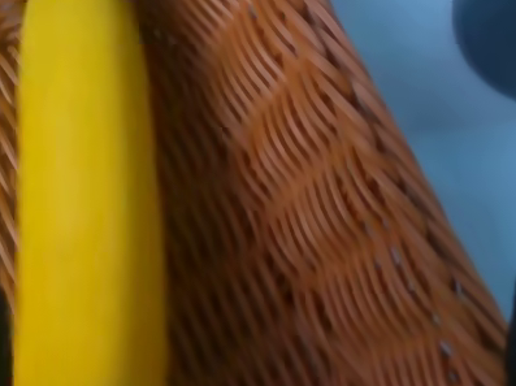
Along where the gripper points, the separation between its tips and the basket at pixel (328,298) is 8 cm.
Relative to the gripper, the basket is on the right.
